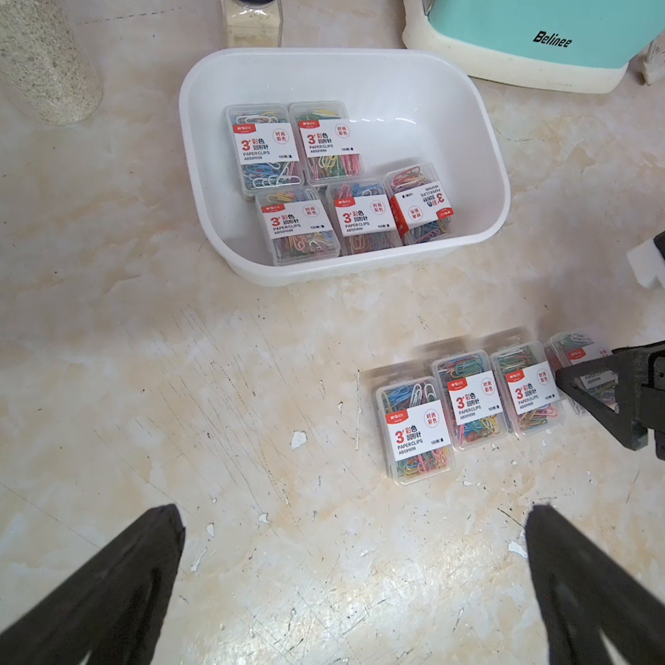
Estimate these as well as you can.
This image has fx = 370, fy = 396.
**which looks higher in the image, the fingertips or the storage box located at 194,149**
the storage box located at 194,149

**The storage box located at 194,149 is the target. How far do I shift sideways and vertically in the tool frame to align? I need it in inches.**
left by 3.8in, up by 2.9in

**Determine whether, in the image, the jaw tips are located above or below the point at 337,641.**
above

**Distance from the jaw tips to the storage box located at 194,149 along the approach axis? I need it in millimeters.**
approx. 200mm

